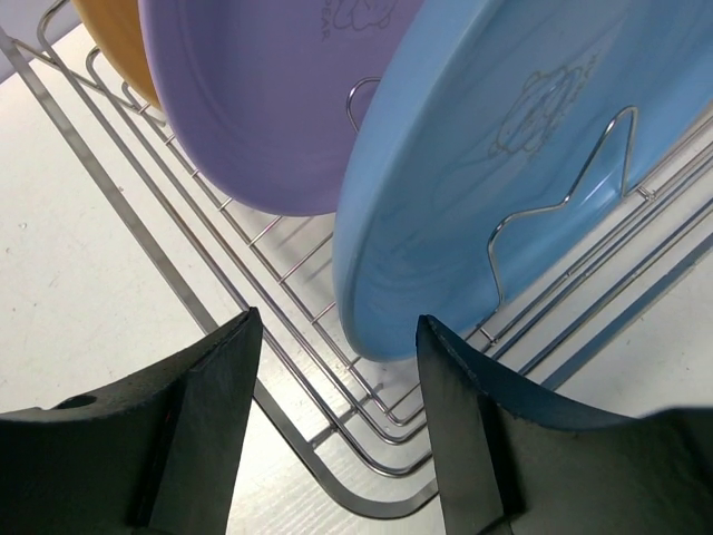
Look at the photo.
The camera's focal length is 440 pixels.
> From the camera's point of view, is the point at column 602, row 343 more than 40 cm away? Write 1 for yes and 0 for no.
0
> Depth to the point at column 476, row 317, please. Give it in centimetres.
Maybe 21.4 cm.
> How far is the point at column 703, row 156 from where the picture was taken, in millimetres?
About 244 mm.
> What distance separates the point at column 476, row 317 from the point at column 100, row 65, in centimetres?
That's roughly 32.6 cm.
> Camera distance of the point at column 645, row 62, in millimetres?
Approximately 163 mm.
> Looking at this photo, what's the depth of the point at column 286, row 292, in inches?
Roughly 10.4 in from the viewpoint.
